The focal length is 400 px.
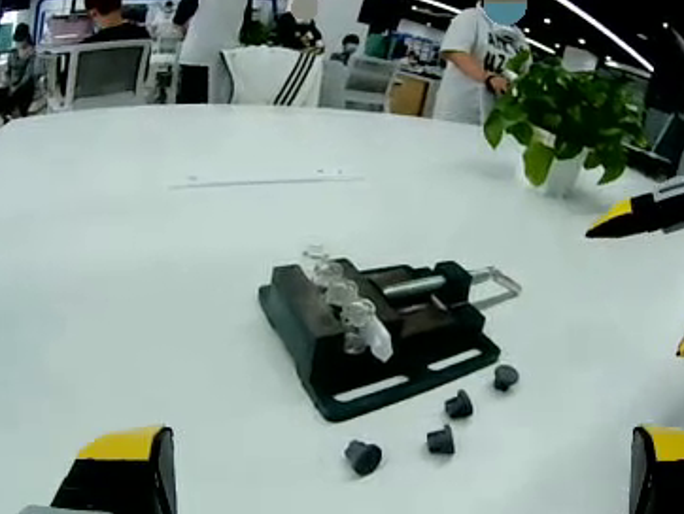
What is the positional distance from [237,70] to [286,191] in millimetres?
693

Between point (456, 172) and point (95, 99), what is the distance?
1772mm

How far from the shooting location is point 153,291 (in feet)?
1.019

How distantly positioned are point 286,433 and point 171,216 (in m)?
0.310

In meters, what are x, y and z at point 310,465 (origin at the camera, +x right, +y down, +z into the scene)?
(-0.020, 0.113, 0.197)

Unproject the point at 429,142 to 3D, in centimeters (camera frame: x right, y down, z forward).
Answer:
(22.3, -29.8, 99.0)

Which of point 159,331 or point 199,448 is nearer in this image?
point 199,448

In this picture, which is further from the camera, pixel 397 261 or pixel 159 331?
pixel 397 261

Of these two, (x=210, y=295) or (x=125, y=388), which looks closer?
(x=125, y=388)

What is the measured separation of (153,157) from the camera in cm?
60.2

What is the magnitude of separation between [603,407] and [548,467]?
90mm

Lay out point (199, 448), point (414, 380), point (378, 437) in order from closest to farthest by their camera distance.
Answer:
point (199, 448) → point (378, 437) → point (414, 380)

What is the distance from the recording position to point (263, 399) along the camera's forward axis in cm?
23.5

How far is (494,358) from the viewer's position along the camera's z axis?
28.6cm

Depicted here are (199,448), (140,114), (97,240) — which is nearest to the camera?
(199,448)

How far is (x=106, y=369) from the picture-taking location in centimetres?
22.9

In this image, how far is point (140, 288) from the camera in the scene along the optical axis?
311 millimetres

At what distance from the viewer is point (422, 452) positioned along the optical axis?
8.34 inches

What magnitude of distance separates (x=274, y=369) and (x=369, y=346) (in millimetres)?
67

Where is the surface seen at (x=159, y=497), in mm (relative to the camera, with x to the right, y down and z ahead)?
(-45, 56, 75)

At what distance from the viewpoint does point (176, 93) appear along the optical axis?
2.073 meters

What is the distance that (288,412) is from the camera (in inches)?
8.99

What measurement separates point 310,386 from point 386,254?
0.209 metres
